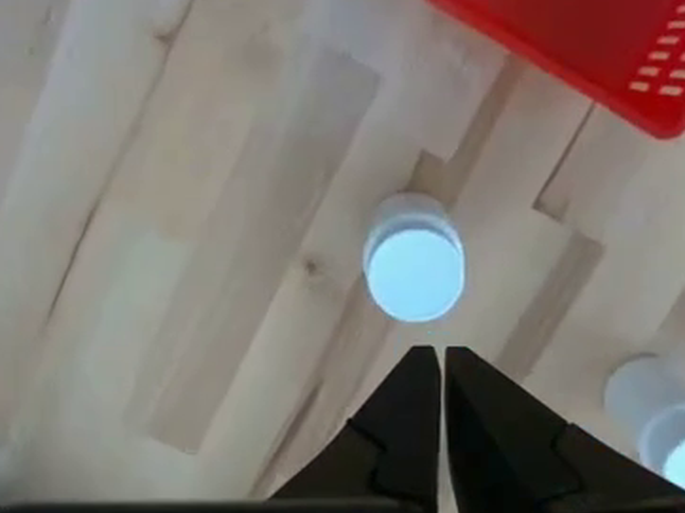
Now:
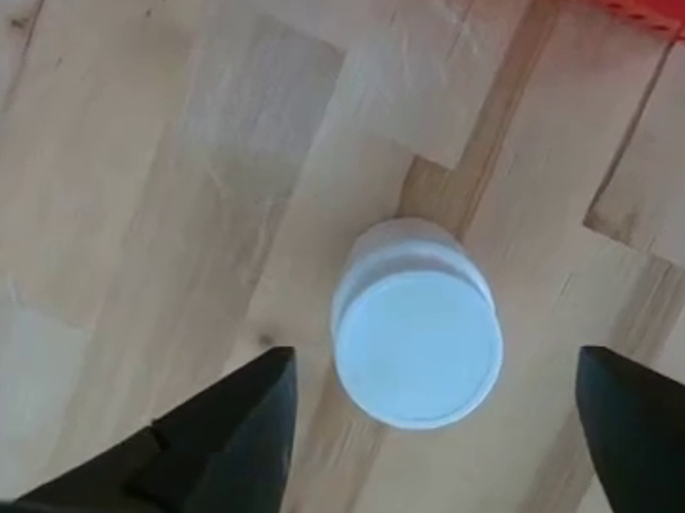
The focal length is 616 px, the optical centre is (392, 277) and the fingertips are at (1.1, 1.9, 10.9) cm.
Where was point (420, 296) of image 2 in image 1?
[420, 245]
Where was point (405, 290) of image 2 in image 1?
[412, 241]
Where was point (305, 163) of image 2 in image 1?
[349, 149]
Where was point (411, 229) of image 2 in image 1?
[417, 201]
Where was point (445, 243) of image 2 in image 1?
[437, 212]
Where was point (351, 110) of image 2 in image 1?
[383, 116]
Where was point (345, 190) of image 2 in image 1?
[374, 169]
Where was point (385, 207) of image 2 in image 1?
[400, 183]
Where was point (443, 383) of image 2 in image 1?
[429, 295]
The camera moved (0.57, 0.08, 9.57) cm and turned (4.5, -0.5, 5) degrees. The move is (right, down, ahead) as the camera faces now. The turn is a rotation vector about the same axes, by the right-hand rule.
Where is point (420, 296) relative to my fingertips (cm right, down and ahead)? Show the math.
Match in image 1: (420, 245)
Lens distortion: small
Corrected for the turn = (420, 245) rotated by (-4.5, 0.5, -5) degrees = (425, 291)
Disparity in x = 425 − 420 = 5 px, too small to triangulate
Estimated depth ≈ 13.0 cm
Right of the camera = (x − centre x) × depth ÷ focal length = (420 − 392) × 13.0 ÷ 616 = 0.6 cm
Down from the camera = (y − centre y) × depth ÷ focal length = (296 − 277) × 13.0 ÷ 616 = 0.4 cm
From the fingertips = (right, down, depth) − fingertips = (0.6, 0.4, 13.0) − (1.1, 1.9, 10.9) = (-0.5, -1.5, 2.1) cm
Between the fingers? no
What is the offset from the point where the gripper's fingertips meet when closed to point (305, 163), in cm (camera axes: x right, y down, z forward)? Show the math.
Match in image 1: (349, 149)
Lens distortion: small
Corrected for the turn = (349, 149) rotated by (-4.5, 0.5, -5) degrees = (346, 203)
Disparity in x = 346 − 305 = 41 px
Pixels from centre = 346 − 392 = -46 px
Depth = (focal length × move right − pixels from centre × move ahead) ÷ disparity = (616 × 0.57 − (-46) × 9.57) ÷ 41 = (351.12 − (-440.22)) ÷ 41 = 791.34 ÷ 41 = 19.3 cm
Right of the camera = (x − centre x) × depth ÷ focal length = (305 − 392) × 19.3 ÷ 616 = -2.7 cm
Down from the camera = (y − centre y) × depth ÷ focal length = (163 − 277) × 19.3 ÷ 616 = -3.6 cm
From the fingertips = (right, down, depth) − fingertips = (-2.7, -3.6, 19.3) − (1.1, 1.9, 10.9) = (-3.8, -5.5, 8.4) cm
Between the fingers? no
